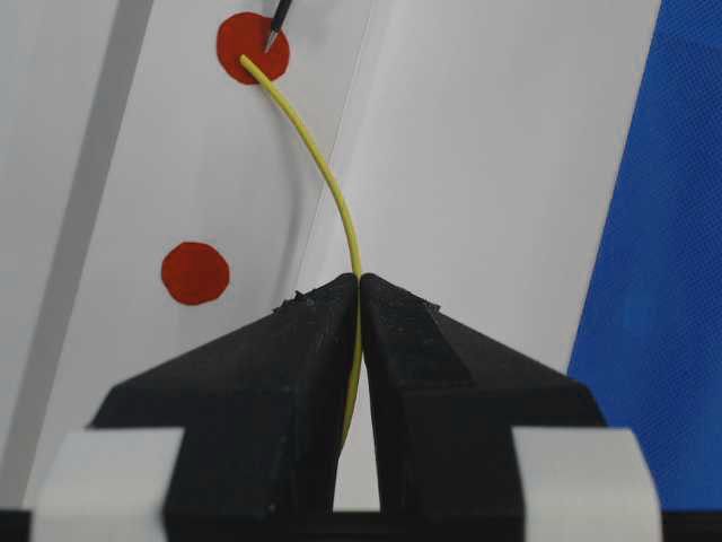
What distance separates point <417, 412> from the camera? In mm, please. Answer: 74 mm, roughly.
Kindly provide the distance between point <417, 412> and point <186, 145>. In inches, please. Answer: About 4.9 in, straight-line.
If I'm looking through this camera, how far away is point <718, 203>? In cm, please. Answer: The camera is 22.1 cm from point <718, 203>.
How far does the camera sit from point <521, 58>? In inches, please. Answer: Point <521, 58> sits about 8.2 in away.
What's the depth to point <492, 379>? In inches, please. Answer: It's roughly 3.2 in from the lens.
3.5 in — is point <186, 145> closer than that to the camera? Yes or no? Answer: no
